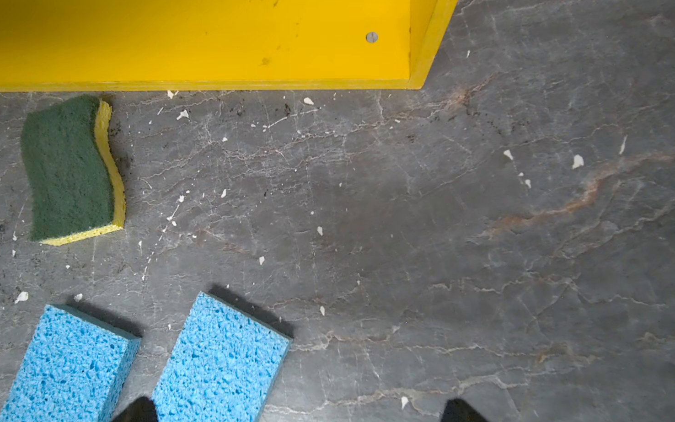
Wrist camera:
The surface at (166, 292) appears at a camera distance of 22.7 cm.
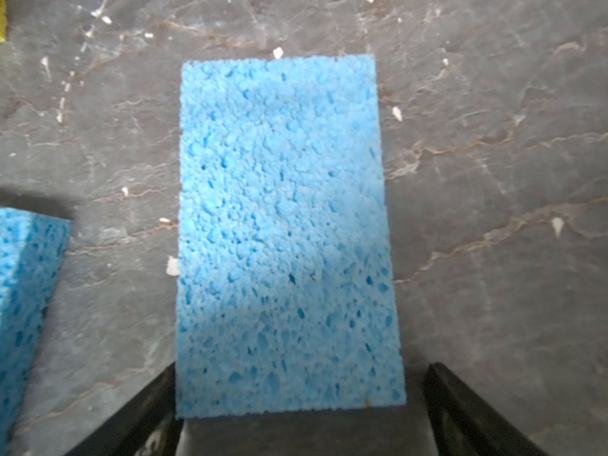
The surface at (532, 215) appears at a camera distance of 10.5 cm.
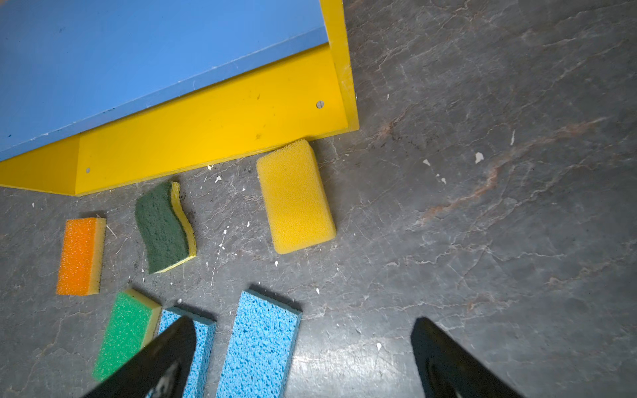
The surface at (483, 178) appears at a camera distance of 22.3 cm.
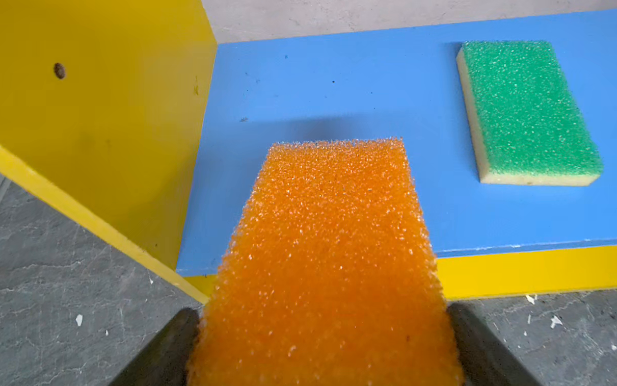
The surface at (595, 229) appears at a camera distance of 20.9 cm.
